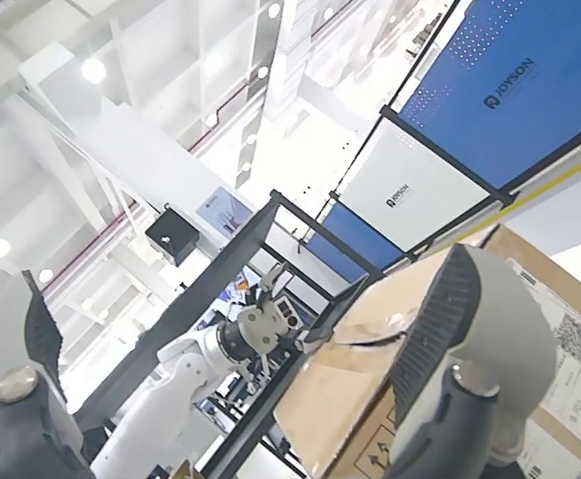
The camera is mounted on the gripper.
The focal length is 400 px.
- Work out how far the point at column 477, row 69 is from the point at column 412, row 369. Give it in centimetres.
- 281.3cm
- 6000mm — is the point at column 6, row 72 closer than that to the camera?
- yes
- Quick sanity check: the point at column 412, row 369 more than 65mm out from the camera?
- yes
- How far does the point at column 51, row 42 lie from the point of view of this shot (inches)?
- 108.0in
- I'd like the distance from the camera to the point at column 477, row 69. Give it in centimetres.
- 246.9cm
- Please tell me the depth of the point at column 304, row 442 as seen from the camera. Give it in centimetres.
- 32.9cm
